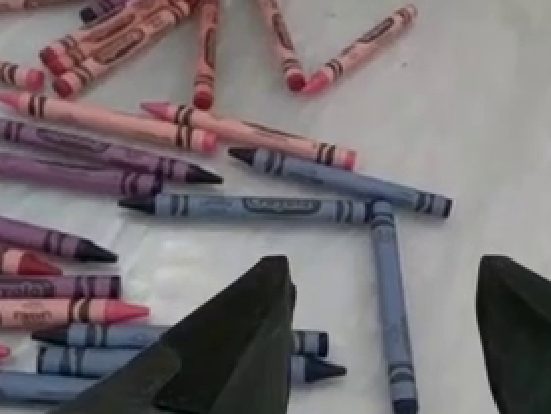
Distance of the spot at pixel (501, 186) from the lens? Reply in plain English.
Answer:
From the lens, the spot at pixel (501, 186) is about 0.272 metres away.
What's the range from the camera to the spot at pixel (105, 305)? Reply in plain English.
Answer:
The z-distance from the camera to the spot at pixel (105, 305) is 0.210 metres.
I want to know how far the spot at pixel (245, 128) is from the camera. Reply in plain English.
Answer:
The camera depth at the spot at pixel (245, 128) is 0.270 metres.
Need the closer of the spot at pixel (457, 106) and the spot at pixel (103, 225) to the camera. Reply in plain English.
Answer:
When the spot at pixel (457, 106) and the spot at pixel (103, 225) are compared by distance to the camera, the closer is the spot at pixel (103, 225).
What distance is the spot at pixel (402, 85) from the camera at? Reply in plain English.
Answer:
The spot at pixel (402, 85) sits 0.310 metres from the camera.
